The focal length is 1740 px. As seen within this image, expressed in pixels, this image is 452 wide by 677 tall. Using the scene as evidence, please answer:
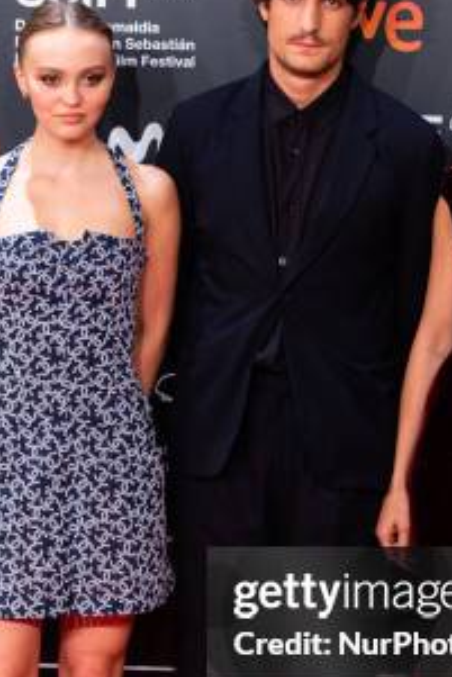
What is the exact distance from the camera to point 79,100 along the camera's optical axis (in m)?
3.53

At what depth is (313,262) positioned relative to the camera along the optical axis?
3.60 metres

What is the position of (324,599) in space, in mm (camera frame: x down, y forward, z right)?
(566, 3746, 214)

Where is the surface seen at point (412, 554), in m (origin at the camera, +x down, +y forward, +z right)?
(0.45, 3.61, 0.39)

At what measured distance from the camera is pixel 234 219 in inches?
144

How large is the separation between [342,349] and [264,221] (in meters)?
0.31

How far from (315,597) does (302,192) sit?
0.87m

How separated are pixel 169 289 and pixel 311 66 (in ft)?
1.81

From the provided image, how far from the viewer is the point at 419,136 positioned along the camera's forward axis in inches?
145

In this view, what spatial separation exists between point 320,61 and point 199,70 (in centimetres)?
40

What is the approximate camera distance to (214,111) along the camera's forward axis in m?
3.74

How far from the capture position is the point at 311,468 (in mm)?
3617

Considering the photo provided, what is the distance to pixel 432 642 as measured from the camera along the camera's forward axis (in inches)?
143

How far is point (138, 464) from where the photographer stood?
140 inches

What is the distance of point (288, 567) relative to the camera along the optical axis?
145 inches

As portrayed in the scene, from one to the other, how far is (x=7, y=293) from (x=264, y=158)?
0.62 m

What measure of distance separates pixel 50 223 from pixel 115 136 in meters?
0.46

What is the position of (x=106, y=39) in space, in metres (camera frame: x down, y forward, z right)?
(-0.61, 3.57, -0.24)
